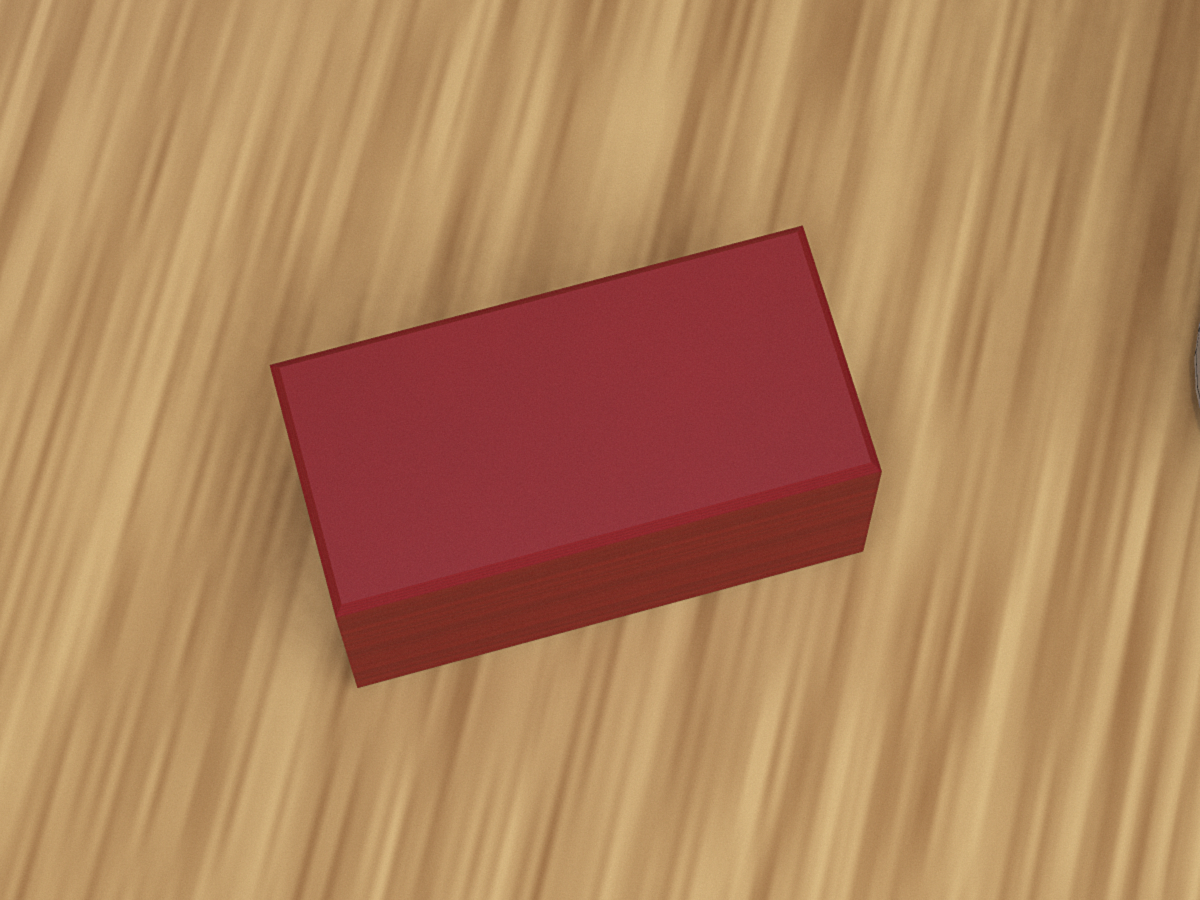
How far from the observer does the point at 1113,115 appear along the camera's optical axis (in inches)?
20.56

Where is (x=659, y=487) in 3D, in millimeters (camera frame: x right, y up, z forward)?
(8, -5, 460)

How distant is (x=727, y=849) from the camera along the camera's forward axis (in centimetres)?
48.5

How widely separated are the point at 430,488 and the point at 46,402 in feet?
0.260

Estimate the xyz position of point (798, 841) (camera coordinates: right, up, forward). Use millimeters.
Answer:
(29, -58, 485)

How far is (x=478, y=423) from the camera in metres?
0.463

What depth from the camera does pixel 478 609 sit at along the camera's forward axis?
1.544 feet

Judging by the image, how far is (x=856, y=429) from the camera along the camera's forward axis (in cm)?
46.2

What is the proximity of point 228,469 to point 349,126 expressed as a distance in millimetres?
60

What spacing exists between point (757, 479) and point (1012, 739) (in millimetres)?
63

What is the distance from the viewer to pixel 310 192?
0.519 meters

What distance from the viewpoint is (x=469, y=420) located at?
46.3 cm

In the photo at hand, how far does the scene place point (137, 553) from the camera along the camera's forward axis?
0.500m

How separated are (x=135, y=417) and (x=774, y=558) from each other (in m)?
0.101

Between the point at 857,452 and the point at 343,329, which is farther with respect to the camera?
the point at 343,329

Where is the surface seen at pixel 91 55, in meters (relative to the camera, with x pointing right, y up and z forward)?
(-0.081, 0.063, 0.527)

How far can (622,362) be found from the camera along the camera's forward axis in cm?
46.6

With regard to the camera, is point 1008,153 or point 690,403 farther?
point 1008,153

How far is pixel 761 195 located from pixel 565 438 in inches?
2.93

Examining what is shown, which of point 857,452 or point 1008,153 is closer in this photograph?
point 857,452

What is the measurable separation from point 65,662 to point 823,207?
137mm
